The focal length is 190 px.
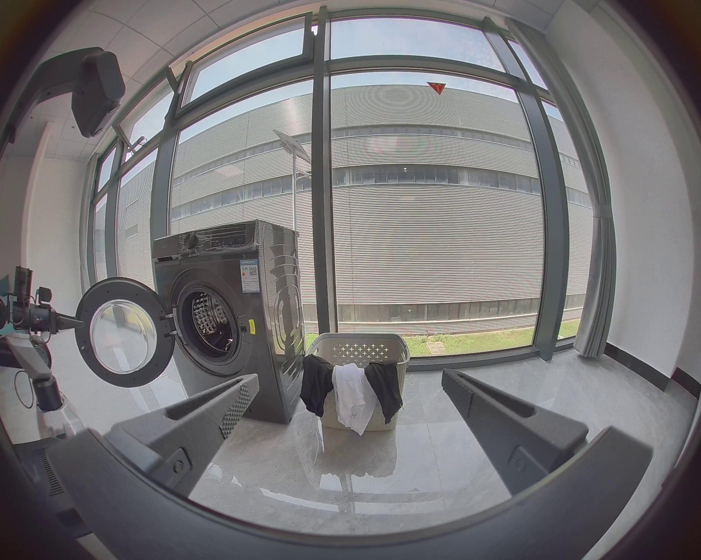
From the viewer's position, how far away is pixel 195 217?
1196 mm

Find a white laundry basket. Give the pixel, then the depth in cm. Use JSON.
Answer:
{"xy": [358, 351], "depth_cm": 85.5}

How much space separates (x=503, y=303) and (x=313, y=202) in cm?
127.9

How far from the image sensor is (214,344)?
74.9 centimetres

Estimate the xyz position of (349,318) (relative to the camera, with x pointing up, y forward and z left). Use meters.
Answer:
(-0.230, 1.112, 0.000)

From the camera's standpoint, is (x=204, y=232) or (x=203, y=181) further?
(x=203, y=181)

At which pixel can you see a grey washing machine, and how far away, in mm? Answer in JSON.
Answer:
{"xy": [227, 306], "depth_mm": 611}

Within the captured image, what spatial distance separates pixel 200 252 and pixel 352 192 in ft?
2.62

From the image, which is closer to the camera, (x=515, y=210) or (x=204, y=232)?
(x=204, y=232)

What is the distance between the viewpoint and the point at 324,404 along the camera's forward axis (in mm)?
584

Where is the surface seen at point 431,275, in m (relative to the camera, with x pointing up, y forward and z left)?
(0.025, 1.026, -0.463)

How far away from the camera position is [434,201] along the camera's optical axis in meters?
0.96

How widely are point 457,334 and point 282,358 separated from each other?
1.00m

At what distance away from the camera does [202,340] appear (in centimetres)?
71.7

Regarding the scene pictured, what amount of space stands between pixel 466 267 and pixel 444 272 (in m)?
0.14

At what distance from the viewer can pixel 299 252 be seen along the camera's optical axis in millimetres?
1057

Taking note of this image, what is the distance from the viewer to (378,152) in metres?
0.95

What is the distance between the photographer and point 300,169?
1.05m

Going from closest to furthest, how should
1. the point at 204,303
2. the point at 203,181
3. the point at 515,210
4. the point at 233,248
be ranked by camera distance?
the point at 233,248
the point at 204,303
the point at 515,210
the point at 203,181
